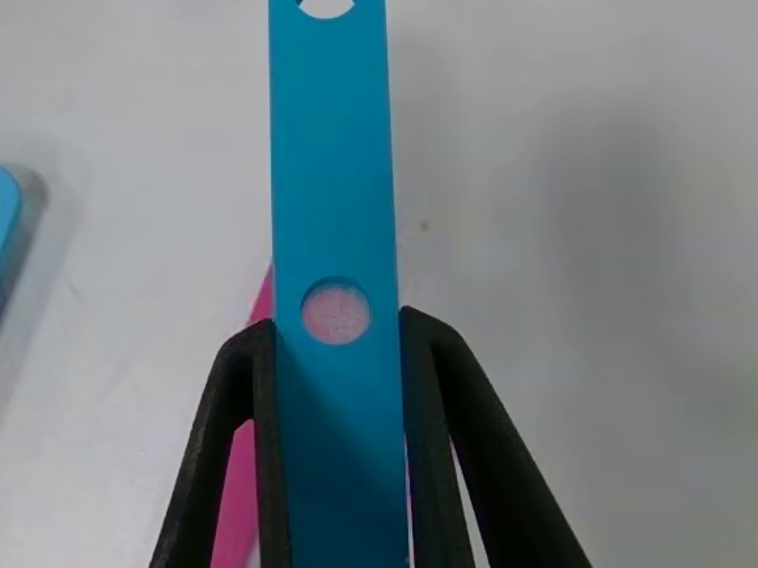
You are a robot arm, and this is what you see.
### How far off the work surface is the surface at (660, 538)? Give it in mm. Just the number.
0

